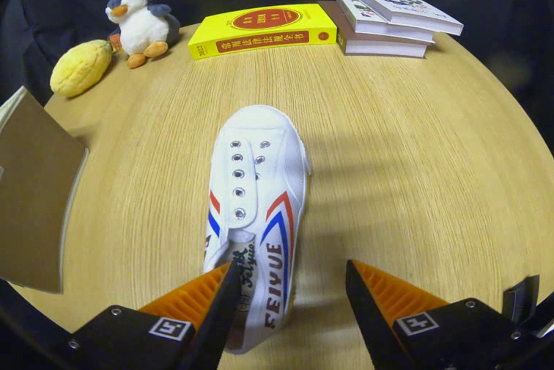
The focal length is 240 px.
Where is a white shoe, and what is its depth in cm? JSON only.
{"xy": [257, 205], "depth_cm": 16.7}
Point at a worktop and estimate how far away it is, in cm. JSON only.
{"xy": [399, 138], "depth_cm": 25.5}
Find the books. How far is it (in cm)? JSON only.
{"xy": [392, 15], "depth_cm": 27.3}
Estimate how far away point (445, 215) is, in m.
0.207
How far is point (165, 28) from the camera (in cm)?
36.6
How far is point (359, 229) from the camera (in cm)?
20.8
